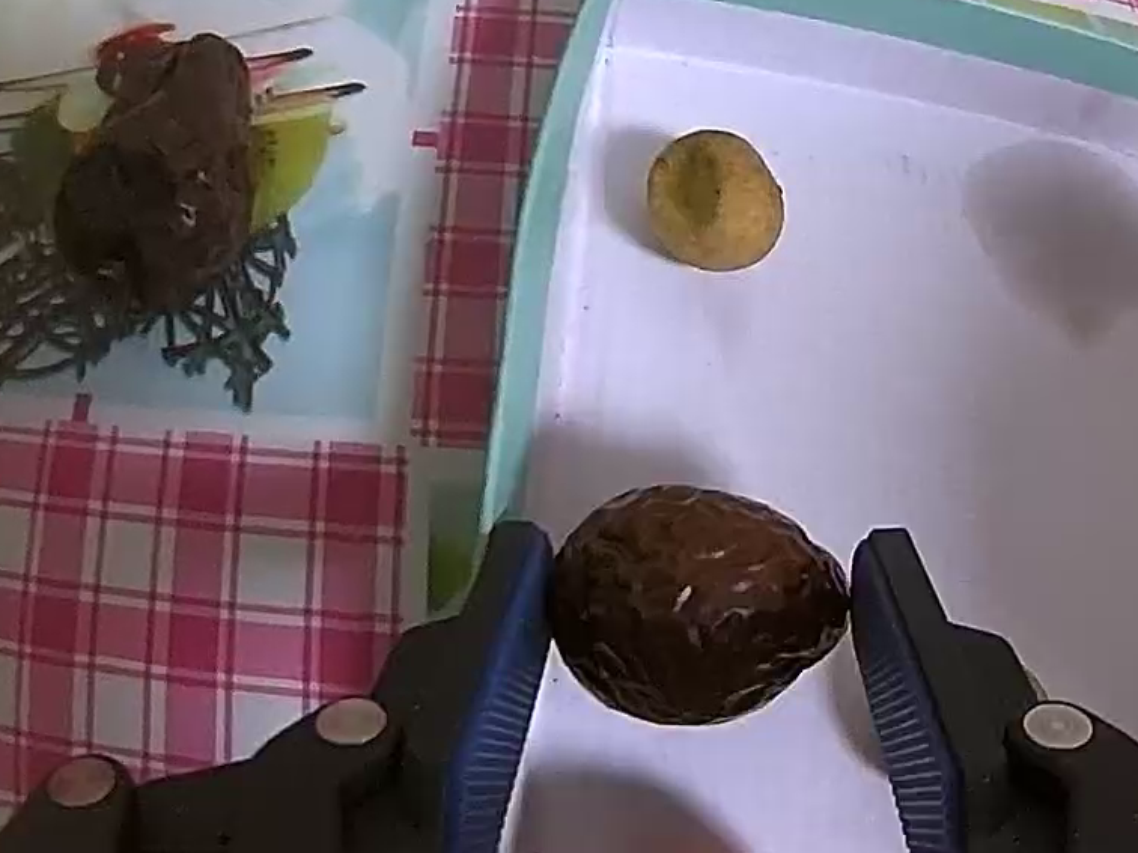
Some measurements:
The estimated width of the dark avocado seen at (x=688, y=601) is 3.2 centimetres.
In the real scene, the dark avocado seen at (x=688, y=601) and the white tray seen at (x=1015, y=328) are separated by 10.3 centimetres, point to point.
From the lens, the white tray is about 17.7 centimetres away.
